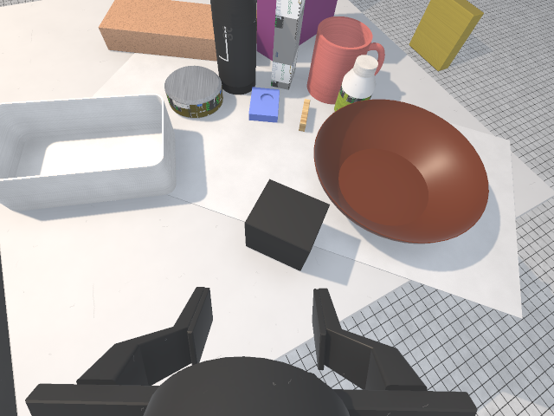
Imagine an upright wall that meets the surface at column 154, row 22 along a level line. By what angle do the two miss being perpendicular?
0°.

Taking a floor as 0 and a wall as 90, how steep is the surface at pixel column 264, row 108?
0°.

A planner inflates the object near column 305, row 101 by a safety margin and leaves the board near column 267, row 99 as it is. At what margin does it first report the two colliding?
35 millimetres.

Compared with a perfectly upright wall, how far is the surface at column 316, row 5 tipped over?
0°.

